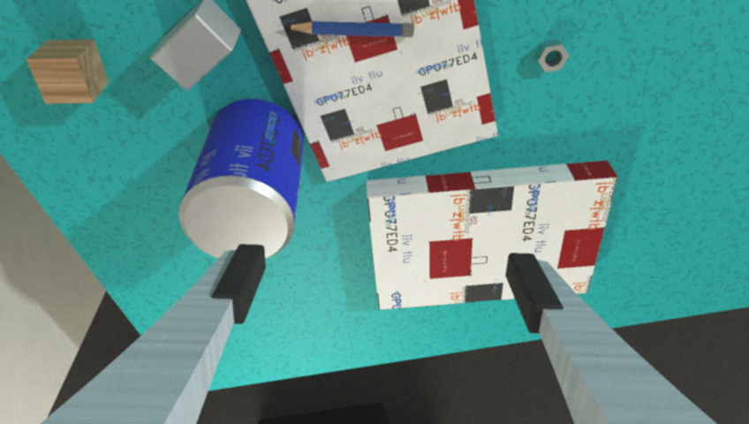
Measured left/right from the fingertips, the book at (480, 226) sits 8.8 cm right.
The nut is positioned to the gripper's right.
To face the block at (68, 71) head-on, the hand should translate 21.0 cm left and 0.6 cm up.
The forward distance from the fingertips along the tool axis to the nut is 29.5 cm.
